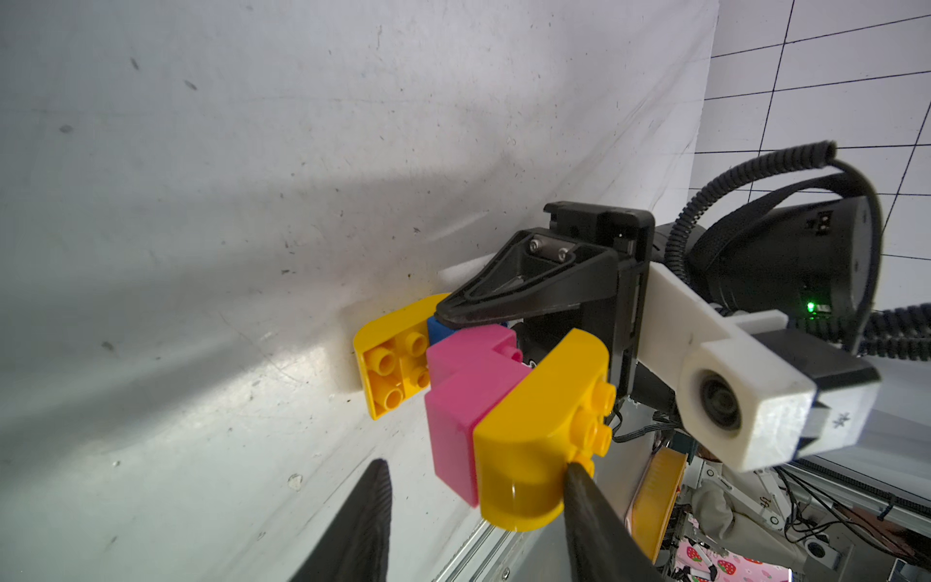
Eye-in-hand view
(1) What two moves in the plane perpendicular to the gripper's axis would put the TCP in line with the yellow lego brick at 544,429 (inches)? Just the number. Positive means right and down.
Solution: (0.6, -0.8)
(2) what's the forward distance to the pink brick at 476,368 from the fingertips along the gripper's axis
[inches] Just the number.
Solution: 1.1
(3) Does the extended centerline of the gripper come within 1 inch of the pink brick at 476,368?
Solution: yes
